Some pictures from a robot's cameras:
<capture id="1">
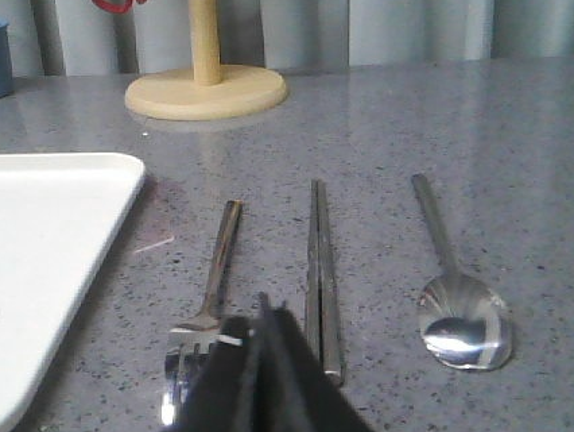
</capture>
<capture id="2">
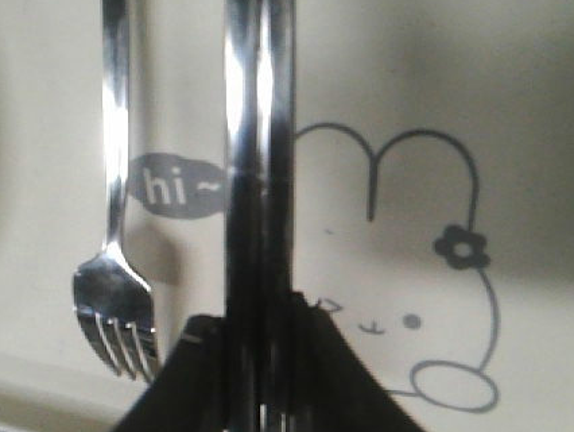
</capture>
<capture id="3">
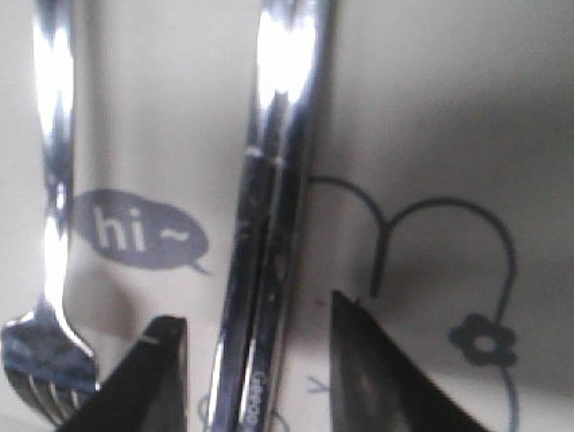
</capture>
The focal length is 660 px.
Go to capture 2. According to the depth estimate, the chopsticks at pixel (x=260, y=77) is 11.0cm from the camera.
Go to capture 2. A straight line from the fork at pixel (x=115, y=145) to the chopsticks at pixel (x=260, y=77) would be 7.1cm long.
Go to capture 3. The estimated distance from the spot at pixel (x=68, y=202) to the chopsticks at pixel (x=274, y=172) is 4.7cm.
